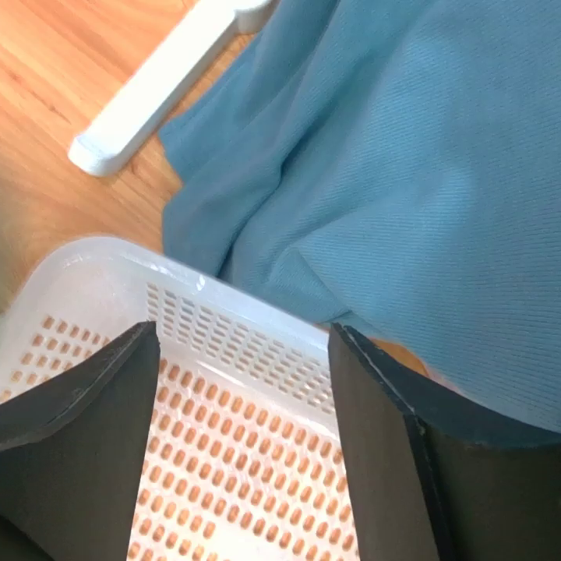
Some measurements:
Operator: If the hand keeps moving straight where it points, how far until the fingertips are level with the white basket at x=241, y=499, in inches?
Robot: 0.6 inches.
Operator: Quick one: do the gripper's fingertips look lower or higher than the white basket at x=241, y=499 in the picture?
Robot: Higher.
